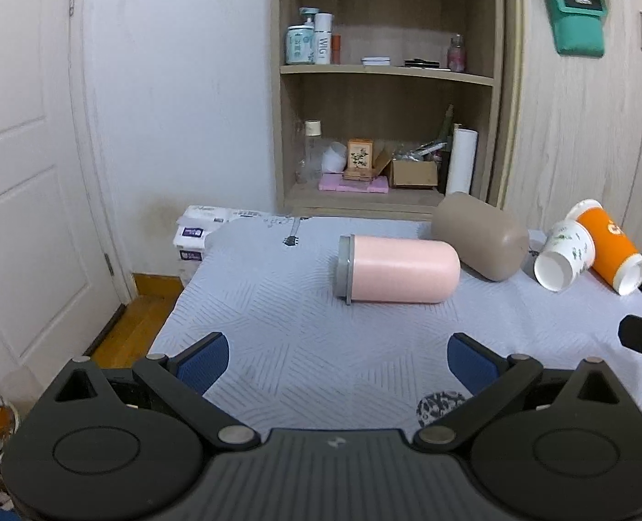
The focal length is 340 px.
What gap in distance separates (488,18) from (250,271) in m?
0.75

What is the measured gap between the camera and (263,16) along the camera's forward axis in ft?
2.85

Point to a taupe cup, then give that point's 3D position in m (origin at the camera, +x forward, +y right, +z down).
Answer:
[479, 240], at (0.350, 0.175, -0.022)

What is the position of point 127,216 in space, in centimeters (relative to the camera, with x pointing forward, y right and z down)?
(128.6, -82.9, -18.6)

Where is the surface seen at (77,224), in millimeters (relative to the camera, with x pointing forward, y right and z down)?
(1091, -958, -136)

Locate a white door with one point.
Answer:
(19, 179)

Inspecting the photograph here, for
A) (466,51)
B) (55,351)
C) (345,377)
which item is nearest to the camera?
(345,377)

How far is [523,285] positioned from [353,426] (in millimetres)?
273

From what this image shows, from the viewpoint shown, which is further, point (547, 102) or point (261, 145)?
point (261, 145)

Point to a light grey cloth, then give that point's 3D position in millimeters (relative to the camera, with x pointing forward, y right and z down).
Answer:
[285,321], at (310, -33, 56)

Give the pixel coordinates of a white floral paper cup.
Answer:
[564, 261]

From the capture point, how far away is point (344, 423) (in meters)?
0.22

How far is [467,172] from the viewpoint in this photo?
77.9 centimetres

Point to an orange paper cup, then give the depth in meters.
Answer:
(607, 253), 0.336 meters

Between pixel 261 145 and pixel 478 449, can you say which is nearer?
pixel 478 449

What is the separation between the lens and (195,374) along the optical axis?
11.1cm

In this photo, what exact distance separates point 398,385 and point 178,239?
0.89m

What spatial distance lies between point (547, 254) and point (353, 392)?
28.1 cm

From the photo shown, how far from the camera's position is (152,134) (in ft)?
3.62

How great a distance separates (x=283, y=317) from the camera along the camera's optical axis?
0.32 m

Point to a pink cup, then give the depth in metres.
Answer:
[399, 271], 0.309 metres

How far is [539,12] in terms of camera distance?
447 millimetres

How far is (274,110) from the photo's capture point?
0.71 metres
